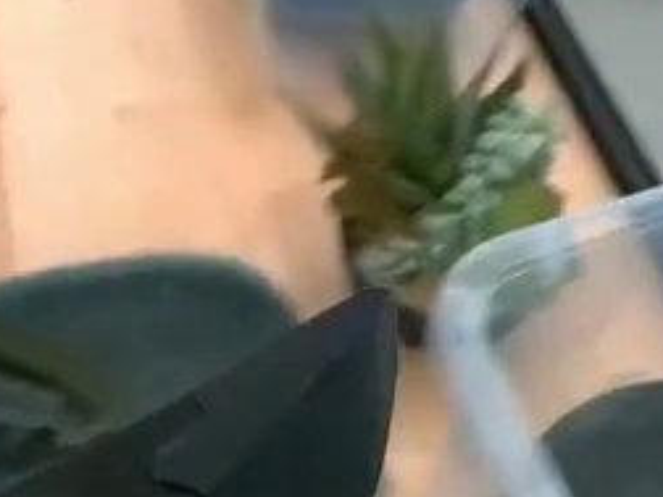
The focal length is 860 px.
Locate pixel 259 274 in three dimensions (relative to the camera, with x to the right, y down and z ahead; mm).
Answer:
(-30, 11, 399)

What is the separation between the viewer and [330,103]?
484 millimetres

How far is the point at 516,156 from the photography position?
0.338 metres

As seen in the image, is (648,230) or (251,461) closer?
(251,461)

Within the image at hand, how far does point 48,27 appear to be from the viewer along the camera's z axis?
0.497 meters

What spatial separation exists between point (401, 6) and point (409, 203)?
147 millimetres

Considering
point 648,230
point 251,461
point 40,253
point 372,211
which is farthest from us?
point 40,253

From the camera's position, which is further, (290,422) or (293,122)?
(293,122)

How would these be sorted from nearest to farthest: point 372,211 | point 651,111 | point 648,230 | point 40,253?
point 648,230, point 372,211, point 40,253, point 651,111

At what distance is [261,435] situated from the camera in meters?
0.072

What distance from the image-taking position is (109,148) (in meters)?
0.453

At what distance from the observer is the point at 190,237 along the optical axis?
42.8cm

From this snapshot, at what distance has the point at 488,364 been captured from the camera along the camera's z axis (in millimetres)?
236

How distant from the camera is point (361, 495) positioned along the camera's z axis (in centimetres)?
9.5

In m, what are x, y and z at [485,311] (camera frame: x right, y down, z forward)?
(0.045, 0.019, 0.248)

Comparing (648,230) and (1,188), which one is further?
(1,188)

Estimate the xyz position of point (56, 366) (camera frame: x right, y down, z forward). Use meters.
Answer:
(-0.101, 0.044, 0.361)

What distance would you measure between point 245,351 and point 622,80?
1625mm

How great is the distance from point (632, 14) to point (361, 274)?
1.820 m

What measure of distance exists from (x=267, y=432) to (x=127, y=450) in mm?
10

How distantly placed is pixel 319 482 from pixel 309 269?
0.339m

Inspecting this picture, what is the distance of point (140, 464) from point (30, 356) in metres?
0.305

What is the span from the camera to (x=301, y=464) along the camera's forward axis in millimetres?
79
